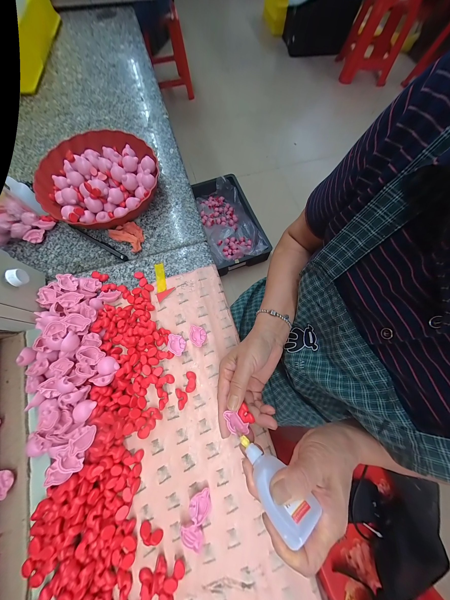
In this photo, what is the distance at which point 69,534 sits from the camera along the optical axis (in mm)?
245

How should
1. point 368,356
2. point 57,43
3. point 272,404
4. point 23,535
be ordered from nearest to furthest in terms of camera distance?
point 368,356 → point 23,535 → point 272,404 → point 57,43

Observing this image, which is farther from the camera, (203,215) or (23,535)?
(203,215)

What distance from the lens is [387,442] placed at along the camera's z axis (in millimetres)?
216

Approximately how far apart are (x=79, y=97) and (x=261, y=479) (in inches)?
38.36

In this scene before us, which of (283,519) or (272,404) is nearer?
(283,519)

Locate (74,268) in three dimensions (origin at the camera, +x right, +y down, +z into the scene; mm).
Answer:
(-305, -63, 404)

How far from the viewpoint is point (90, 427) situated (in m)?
0.27

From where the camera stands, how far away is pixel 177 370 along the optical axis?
33.2cm

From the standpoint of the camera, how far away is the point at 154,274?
391mm

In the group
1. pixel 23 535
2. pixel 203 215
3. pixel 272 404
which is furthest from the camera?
pixel 203 215

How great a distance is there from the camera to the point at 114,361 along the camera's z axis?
1.022 ft

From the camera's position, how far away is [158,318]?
1.174 ft

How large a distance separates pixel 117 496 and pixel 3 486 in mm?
146

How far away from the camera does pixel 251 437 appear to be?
25.1cm

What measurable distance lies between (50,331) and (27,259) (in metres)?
0.21

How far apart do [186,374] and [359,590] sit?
0.65 metres

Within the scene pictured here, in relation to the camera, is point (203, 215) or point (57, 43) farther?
point (203, 215)

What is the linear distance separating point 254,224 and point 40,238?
1040 millimetres

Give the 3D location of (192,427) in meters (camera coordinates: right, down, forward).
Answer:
(-0.050, 0.198, 0.308)

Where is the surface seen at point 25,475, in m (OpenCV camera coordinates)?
(-0.280, 0.245, 0.278)

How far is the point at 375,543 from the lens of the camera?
1.480ft

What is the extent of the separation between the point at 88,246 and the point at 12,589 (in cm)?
50.3
